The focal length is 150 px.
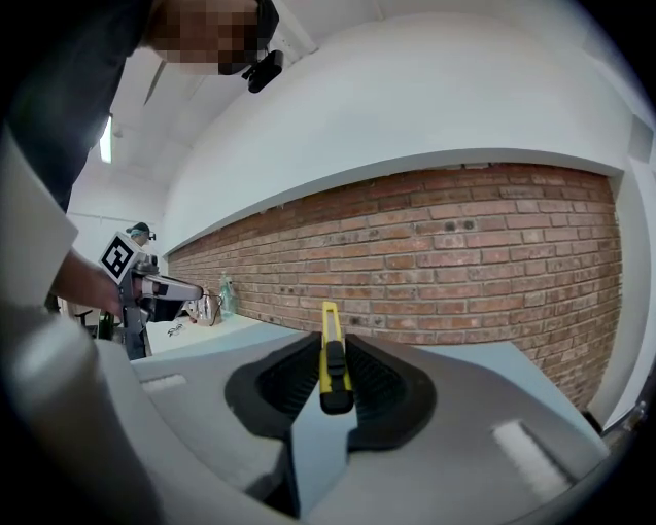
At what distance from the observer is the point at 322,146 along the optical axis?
53.7 cm

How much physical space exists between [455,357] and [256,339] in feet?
2.561

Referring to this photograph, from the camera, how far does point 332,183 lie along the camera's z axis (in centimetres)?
58.4

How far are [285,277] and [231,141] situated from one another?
3.896 feet

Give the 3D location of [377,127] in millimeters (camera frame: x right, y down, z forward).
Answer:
(173, -481, 434)

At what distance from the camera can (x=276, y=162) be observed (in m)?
0.658

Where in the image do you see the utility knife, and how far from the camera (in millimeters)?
[331,359], 98 millimeters

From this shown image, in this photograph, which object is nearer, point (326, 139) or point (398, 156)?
point (398, 156)

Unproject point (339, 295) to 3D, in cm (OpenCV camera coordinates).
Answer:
(4.8, 14.2, 64.9)

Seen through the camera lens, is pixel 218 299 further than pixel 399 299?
Yes

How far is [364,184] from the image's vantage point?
60.2 centimetres

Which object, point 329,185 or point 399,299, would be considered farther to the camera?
point 329,185

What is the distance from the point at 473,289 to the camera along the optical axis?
41.4 cm

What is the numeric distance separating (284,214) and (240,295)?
64.5 cm

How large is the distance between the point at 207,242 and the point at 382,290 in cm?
157.7

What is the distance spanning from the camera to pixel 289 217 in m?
0.785

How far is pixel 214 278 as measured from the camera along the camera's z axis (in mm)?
1198

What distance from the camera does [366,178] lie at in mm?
546
